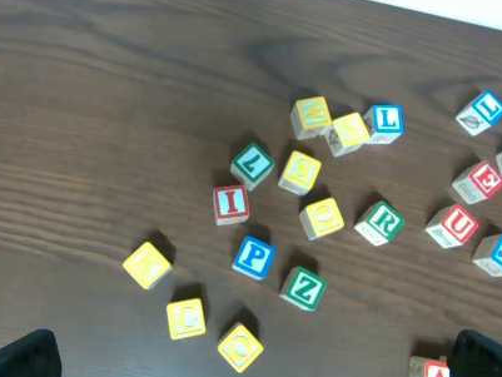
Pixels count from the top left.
- Sweeping across the image from its right edge, which of the blue block @ 257,253 or the yellow block @ 145,264 would the gripper draw level with first?
= the blue block
- If the camera swivels sideways, in which direction, right or left, does the yellow block @ 145,264 get centred before it is lost?
= left
